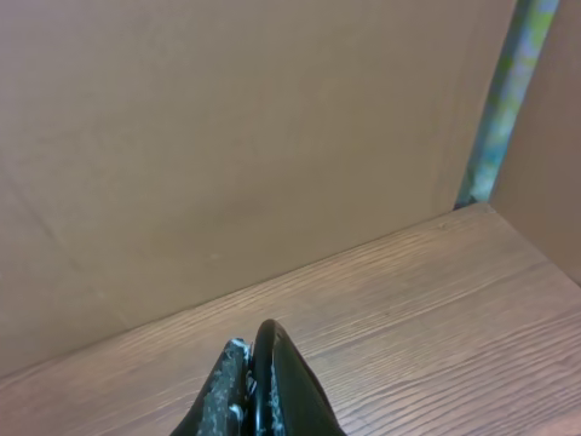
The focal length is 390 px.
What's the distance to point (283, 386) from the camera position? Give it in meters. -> I'd say 0.069m.
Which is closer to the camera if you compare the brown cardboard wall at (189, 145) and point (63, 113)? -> The closer one is point (63, 113).
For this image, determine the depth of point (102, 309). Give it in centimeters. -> Roughly 63.8cm from the viewpoint.
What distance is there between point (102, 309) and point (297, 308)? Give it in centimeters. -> roughly 33.0cm
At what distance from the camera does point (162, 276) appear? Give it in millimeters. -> The camera is 639mm from point (162, 276).
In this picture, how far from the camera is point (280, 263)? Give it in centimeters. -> About 72.3cm from the camera.
